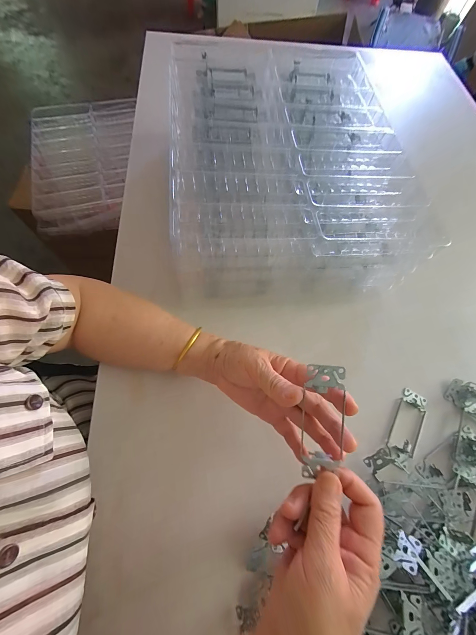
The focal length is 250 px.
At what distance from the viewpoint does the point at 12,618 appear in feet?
0.552

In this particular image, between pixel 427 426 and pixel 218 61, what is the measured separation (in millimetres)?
673

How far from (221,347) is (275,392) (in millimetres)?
94

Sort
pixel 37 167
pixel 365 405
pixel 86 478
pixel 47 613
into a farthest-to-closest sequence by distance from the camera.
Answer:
pixel 37 167
pixel 365 405
pixel 86 478
pixel 47 613

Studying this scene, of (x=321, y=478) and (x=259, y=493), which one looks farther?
(x=259, y=493)

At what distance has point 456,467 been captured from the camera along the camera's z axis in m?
0.330

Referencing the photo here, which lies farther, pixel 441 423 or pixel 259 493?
pixel 441 423

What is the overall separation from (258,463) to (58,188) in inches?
31.59

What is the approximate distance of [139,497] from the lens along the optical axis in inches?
12.18

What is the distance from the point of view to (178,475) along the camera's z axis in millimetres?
327

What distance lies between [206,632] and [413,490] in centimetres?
27.4

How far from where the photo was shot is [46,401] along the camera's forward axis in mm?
222

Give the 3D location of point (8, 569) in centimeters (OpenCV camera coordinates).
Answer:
(-16.1, 17.7, 17.6)

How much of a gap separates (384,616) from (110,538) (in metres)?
0.317

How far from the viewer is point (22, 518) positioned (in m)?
0.185

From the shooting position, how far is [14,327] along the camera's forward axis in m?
0.230

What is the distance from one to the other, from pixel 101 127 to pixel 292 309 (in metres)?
0.854

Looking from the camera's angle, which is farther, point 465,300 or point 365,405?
point 465,300

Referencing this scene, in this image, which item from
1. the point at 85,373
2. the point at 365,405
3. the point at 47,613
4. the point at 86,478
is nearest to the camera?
the point at 47,613

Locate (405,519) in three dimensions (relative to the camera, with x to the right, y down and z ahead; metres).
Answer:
(0.193, 0.233, 0.290)

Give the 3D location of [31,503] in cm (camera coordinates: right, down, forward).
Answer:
(-15.4, 13.9, 18.7)

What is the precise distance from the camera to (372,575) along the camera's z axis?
0.191 m

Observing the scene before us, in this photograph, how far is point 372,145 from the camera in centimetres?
40.6
